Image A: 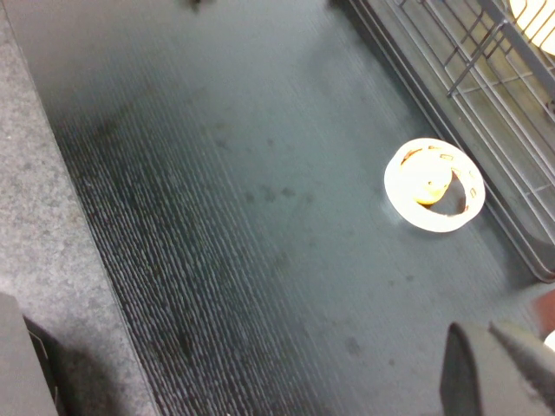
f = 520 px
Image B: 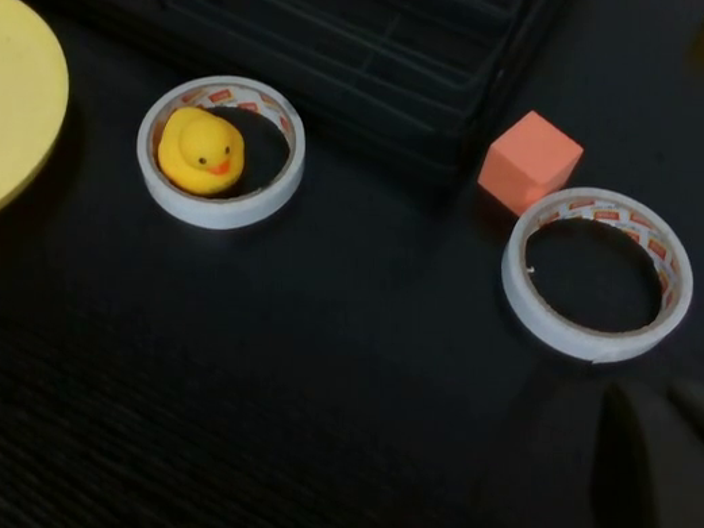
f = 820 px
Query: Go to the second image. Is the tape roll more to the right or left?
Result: Right.
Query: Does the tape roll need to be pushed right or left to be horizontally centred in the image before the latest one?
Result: Left.
